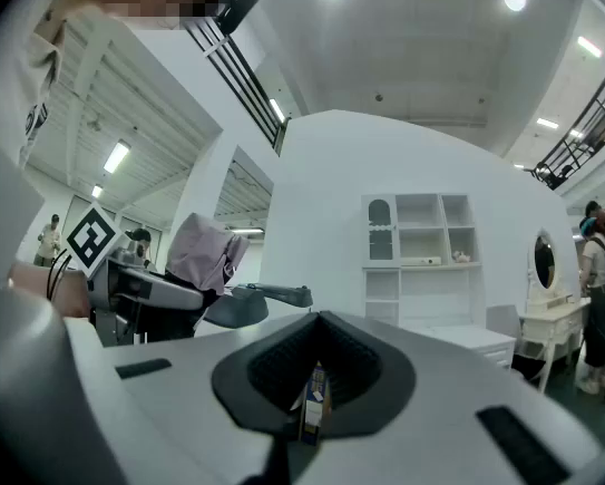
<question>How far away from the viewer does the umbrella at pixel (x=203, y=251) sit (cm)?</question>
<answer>I'd say 19.6 centimeters.</answer>
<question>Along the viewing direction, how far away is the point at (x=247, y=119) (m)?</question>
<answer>I'd estimate 1.650 meters.</answer>
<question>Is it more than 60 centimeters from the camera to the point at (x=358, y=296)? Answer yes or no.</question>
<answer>Yes</answer>
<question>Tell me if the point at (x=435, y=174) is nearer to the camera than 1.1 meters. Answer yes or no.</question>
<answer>No</answer>
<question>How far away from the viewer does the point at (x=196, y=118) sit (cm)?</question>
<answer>The camera is 118.5 centimeters from the point at (x=196, y=118).</answer>
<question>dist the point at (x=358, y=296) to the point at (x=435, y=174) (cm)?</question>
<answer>About 147.3 centimeters, straight-line.</answer>
